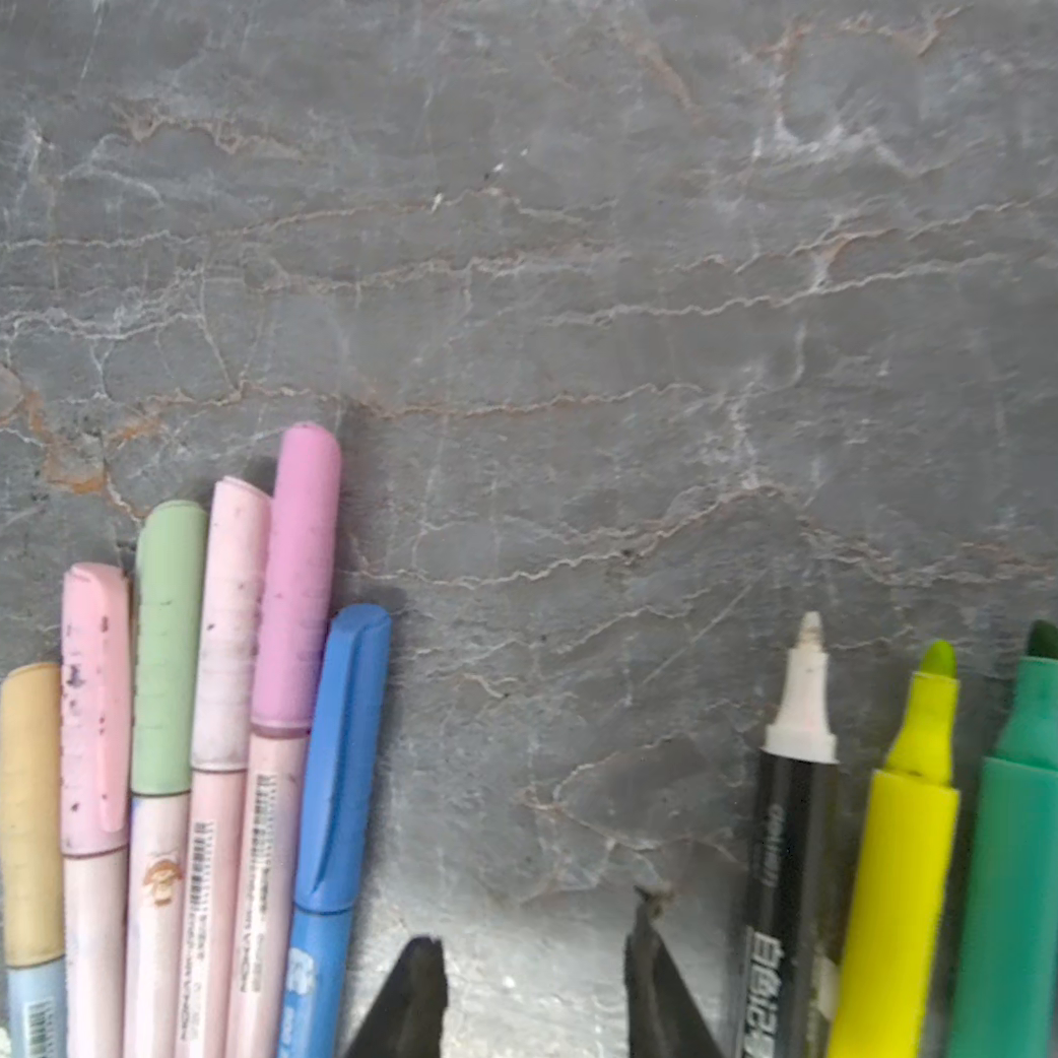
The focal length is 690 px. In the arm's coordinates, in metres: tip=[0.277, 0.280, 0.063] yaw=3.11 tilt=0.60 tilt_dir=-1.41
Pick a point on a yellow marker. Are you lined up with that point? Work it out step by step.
Yellow marker: pixel (912, 797)
Spot straight below the gripper: (552, 871)
Error right in the picture: about 0.068 m
Error up in the picture: about 0.017 m
Picture right, in the arm's axes = (cos(yaw), sin(yaw)) = (cos(3.11), sin(3.11)) = (-1.000, 0.032)
Picture up, in the arm's axes = (-sin(yaw), cos(yaw)) = (-0.032, -1.000)
Move = error right * picture right + error up * picture up = 0.068 * (-1.000, 0.032) + 0.017 * (-0.032, -1.000) = (-0.069, -0.015) m
New position = tip + move = (0.277, 0.280) + (-0.069, -0.015) = (0.208, 0.265) m
Distance to move = sqrt((-0.069)^2 + (-0.015)^2) = 0.071 m
Lined up (within 0.02 m)? 0.071 >= 0.02, so no
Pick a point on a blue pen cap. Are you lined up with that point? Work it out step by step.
Blue pen cap: pixel (343, 742)
Spot straight below the gripper: (552, 871)
Error right in the picture: about -0.040 m
Error up in the picture: about 0.027 m
Picture right, in the arm's axes = (cos(yaw), sin(yaw)) = (cos(3.11), sin(3.11)) = (-1.000, 0.032)
Picture up, in the arm's axes = (-sin(yaw), cos(yaw)) = (-0.032, -1.000)
Move = error right * picture right + error up * picture up = -0.040 * (-1.000, 0.032) + 0.027 * (-0.032, -1.000) = (0.039, -0.028) m
New position = tip + move = (0.277, 0.280) + (0.039, -0.028) = (0.316, 0.252) m
Distance to move = sqrt(0.039^2 + (-0.028)^2) = 0.048 m
Lined up (within 0.02 m)? 0.048 >= 0.02, so no
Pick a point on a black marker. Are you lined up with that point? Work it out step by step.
Black marker: pixel (783, 983)
Spot straight below the gripper: (552, 871)
Error right in the picture: about 0.043 m
Error up in the picture: about -0.015 m
Picture right, in the arm's axes = (cos(yaw), sin(yaw)) = (cos(3.11), sin(3.11)) = (-1.000, 0.032)
Picture up, in the arm's axes = (-sin(yaw), cos(yaw)) = (-0.032, -1.000)
Move = error right * picture right + error up * picture up = 0.043 * (-1.000, 0.032) + (-0.015) * (-0.032, -1.000) = (-0.043, 0.016) m
New position = tip + move = (0.277, 0.280) + (-0.043, 0.016) = (0.234, 0.296) m
Distance to move = sqrt((-0.043)^2 + 0.016^2) = 0.046 m
Lined up (within 0.02 m)? 0.046 >= 0.02, so no
